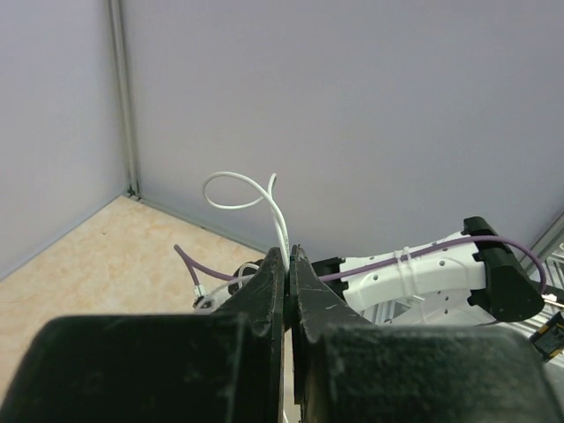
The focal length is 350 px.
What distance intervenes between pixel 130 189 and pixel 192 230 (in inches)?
10.37

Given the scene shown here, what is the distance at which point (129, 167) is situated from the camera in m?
0.994

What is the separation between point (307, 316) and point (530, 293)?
18.04 inches

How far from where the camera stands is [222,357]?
0.109 ft

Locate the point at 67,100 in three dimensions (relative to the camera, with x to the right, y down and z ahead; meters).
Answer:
(-0.470, -0.238, 0.730)

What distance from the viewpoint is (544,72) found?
1.818ft

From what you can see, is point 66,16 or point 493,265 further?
point 66,16

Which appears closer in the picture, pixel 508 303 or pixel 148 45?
pixel 508 303

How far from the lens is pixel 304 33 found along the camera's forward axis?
64.7 cm

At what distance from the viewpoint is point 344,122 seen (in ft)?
2.350

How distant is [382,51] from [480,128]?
23.0cm

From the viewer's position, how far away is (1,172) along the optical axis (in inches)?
25.58

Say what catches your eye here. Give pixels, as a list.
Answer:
- white strand (262, 192)

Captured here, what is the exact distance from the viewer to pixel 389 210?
31.28 inches

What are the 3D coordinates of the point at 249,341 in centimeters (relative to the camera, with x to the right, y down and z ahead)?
(-0.5, 1.6, 4.2)

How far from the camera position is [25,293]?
70.7 cm

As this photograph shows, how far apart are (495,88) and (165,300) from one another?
0.770m
